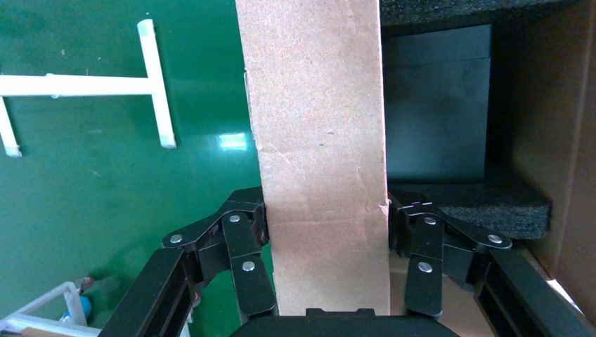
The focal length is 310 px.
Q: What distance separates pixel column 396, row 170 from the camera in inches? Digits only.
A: 16.8
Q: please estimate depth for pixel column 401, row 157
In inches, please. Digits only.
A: 16.6
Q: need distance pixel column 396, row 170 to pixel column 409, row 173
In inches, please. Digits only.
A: 0.7
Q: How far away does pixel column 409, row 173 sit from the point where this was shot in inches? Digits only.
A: 16.7
